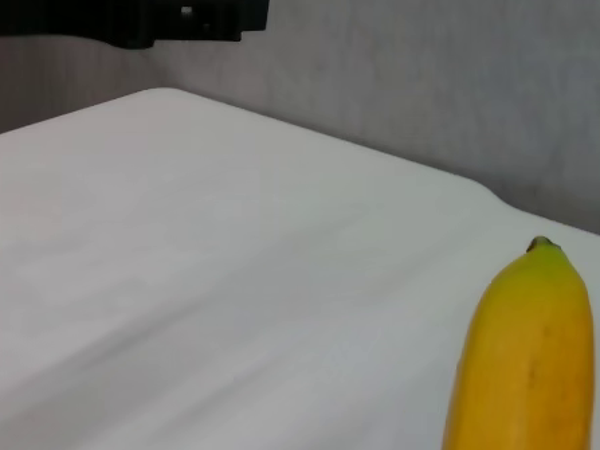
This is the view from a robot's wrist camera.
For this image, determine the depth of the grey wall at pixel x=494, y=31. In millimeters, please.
About 601 mm.
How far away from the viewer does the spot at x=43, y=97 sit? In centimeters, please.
About 108.3 cm.
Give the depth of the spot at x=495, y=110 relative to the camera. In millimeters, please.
About 630 mm.
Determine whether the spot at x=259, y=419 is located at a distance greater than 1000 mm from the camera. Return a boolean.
False
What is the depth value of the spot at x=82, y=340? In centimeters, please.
About 47.6 cm.
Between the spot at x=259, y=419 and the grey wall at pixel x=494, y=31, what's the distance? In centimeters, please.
About 34.8 cm.
